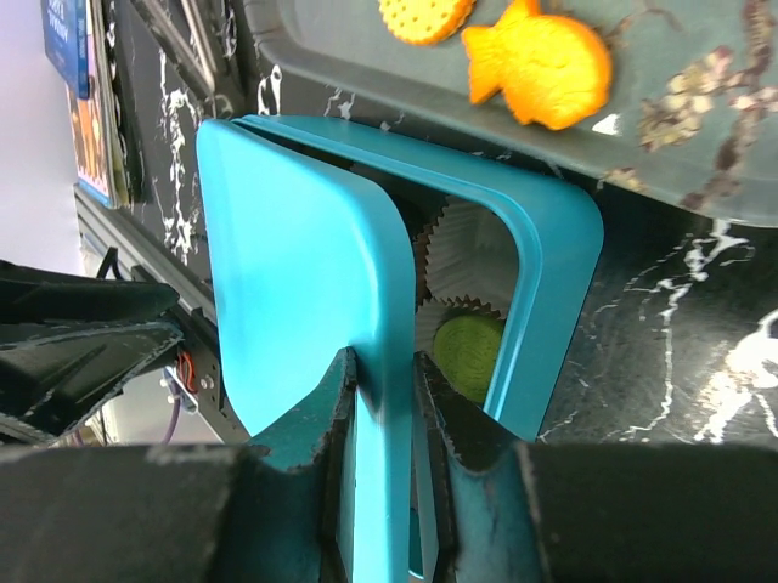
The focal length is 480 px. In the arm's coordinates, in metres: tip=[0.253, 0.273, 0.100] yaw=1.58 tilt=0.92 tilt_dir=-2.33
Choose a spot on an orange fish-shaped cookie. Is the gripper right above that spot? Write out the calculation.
Orange fish-shaped cookie: pixel (550, 66)
Spot straight below the gripper: (528, 298)
Gap right in the picture: about 0.015 m
Gap up in the picture: about 0.090 m
Picture right, in the arm's axes = (cos(yaw), sin(yaw)) = (cos(1.58), sin(1.58)) = (-0.009, 1.000)
Picture up, in the arm's axes = (-sin(yaw), cos(yaw)) = (-1.000, -0.009)
Move = gap right * picture right + gap up * picture up = 0.015 * (-0.009, 1.000) + 0.090 * (-1.000, -0.009) = (-0.090, 0.014) m
New position = tip + move = (0.253, 0.273) + (-0.090, 0.014) = (0.163, 0.287) m
Distance to move = sqrt((-0.090)^2 + 0.014^2) = 0.091 m
Lined up (within 0.02 m)? 0.091 >= 0.02, so no
